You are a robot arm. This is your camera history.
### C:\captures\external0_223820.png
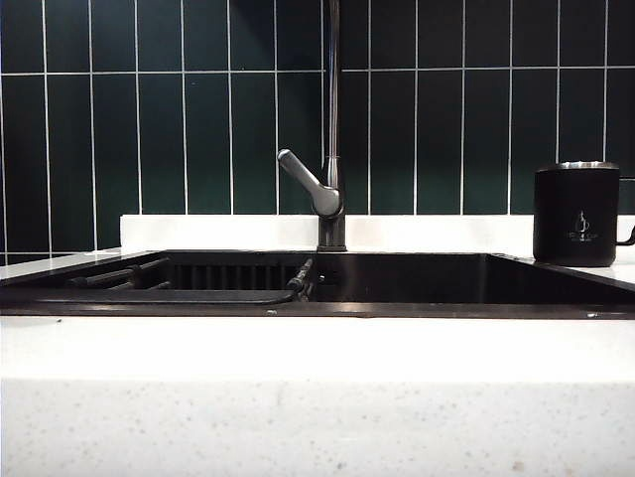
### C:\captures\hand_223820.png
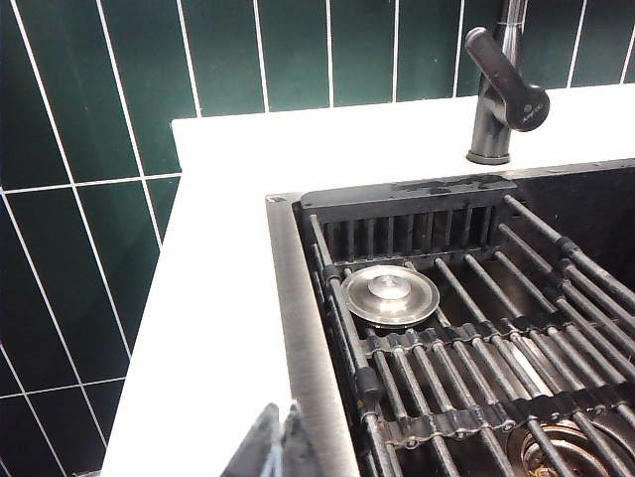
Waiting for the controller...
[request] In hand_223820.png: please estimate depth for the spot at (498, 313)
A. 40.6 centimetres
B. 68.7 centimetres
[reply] A
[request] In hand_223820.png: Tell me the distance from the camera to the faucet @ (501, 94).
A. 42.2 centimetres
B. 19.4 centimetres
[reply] A
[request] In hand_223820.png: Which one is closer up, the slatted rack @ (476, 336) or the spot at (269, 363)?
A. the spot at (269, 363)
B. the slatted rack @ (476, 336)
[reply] A
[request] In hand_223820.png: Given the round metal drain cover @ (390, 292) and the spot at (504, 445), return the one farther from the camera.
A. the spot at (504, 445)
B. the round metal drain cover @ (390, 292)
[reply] B
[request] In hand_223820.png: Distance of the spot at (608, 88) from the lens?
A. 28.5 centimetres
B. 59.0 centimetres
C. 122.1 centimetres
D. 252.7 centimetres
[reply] B
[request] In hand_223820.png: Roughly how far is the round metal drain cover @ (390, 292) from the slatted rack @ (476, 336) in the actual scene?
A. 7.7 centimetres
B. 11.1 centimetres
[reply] A
